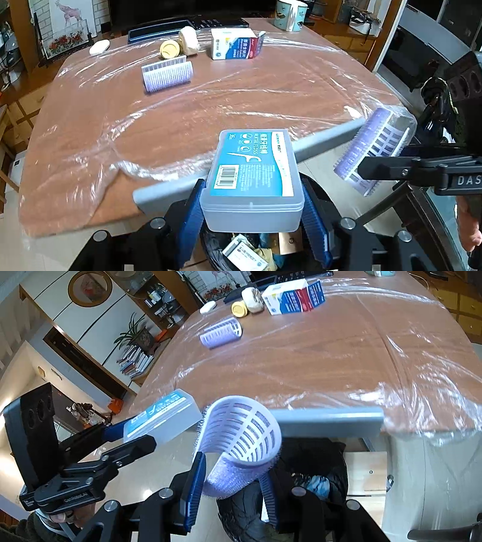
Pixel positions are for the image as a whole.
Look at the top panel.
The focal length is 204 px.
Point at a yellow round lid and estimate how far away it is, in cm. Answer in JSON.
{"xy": [170, 49], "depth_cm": 31.9}
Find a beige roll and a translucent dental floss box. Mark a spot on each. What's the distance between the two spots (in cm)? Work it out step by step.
Beige roll: at (189, 40), depth ~ 31.2 cm
Translucent dental floss box: at (254, 175), depth ~ 11.1 cm
Difference across the image ~ 21.7 cm
Depth difference = 31.2 - 11.1 = 20.1 cm
Straight-line distance = sqrt(difference across the image**2 + depth difference**2) = sqrt(21.7**2 + 20.1**2) = 29.6 cm
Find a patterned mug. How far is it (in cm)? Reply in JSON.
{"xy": [291, 14], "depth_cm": 45.9}
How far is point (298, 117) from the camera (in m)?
0.273
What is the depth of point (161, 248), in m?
0.065
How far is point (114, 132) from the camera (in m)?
0.213
